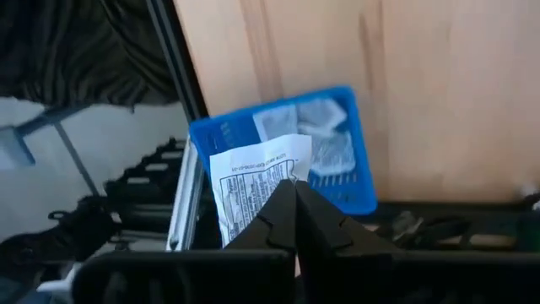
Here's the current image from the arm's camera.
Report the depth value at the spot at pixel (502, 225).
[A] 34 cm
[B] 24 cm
[B]

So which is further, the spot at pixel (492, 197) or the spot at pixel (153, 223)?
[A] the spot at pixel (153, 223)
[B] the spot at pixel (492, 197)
[A]

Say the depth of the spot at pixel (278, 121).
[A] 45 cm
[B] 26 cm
[B]

